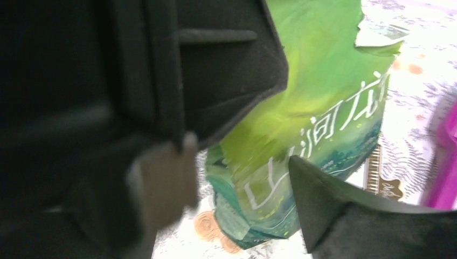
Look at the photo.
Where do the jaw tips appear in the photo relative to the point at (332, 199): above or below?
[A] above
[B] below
[A]
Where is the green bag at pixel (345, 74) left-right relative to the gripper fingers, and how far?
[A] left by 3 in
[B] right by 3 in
[B]
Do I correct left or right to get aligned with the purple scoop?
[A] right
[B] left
[A]
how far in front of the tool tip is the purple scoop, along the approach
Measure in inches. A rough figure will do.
2 in
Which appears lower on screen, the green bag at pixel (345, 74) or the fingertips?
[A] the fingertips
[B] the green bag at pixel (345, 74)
[A]
